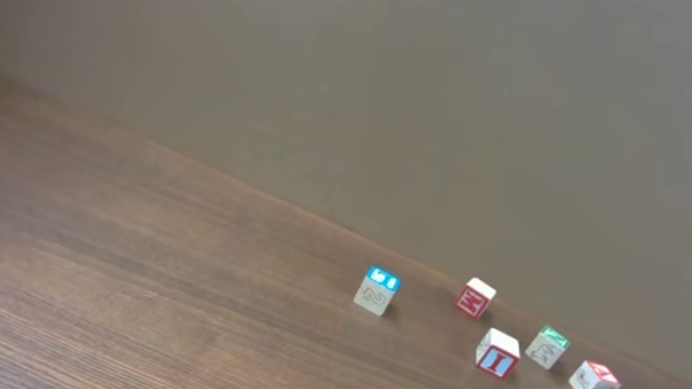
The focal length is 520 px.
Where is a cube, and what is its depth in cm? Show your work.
Position in the image: (380, 287)
Opposite edges: (366, 308), (388, 272)
Size in the image = √((388 − 366)² + (308 − 272)²) = 42 px
True size ≈ 3.9 cm
Distance from the camera = focal length × true size ÷ size in the image = 520 × 3.9 ÷ 42 = 48.3 cm
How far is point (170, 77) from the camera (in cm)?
57.6
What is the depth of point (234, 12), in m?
0.538
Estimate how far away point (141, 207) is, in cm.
47.4
